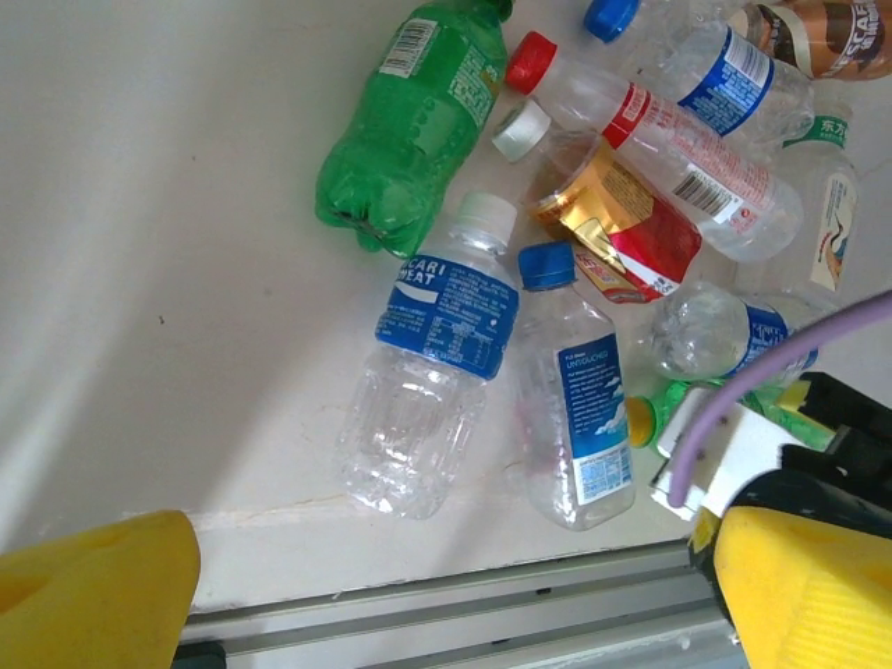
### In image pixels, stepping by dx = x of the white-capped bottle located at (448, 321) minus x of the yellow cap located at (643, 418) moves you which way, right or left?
left

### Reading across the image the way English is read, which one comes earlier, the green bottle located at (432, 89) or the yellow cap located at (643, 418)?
the green bottle

